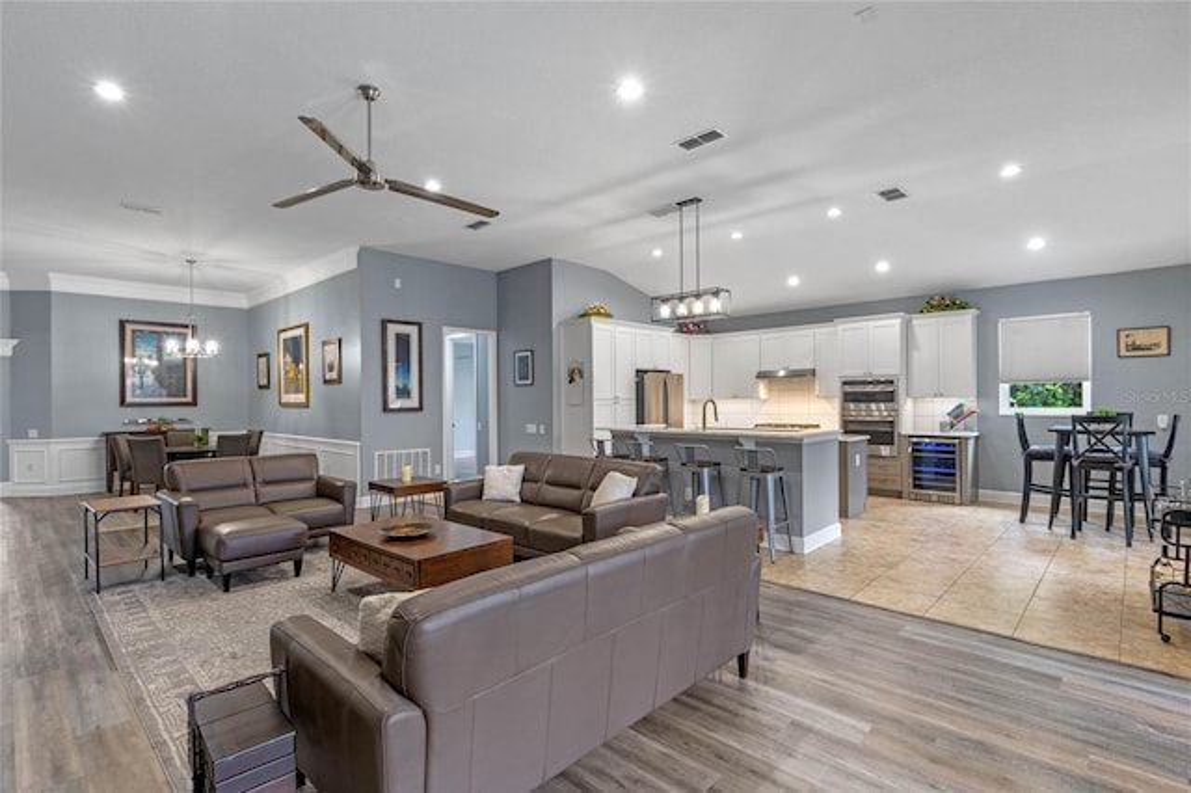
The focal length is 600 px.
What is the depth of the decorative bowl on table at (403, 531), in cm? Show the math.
Edge pixels: (380, 533), (432, 529)
Physical size ≈ 35.1 cm
Size in pixels = √((432 − 380)² + (533 − 529)²) = 52 px
Depth = focal length × physical size ÷ size in pixels = 600 × 35.1 ÷ 52 = 405.0 cm
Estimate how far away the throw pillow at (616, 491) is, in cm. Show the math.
Edge pixels: (592, 494), (637, 483)
Physical size ≈ 35.0 cm
Size in pixels = √((637 − 592)² + (494 − 483)²) = 46 px
Depth = focal length × physical size ÷ size in pixels = 600 × 35.0 ÷ 46 = 456.5 cm
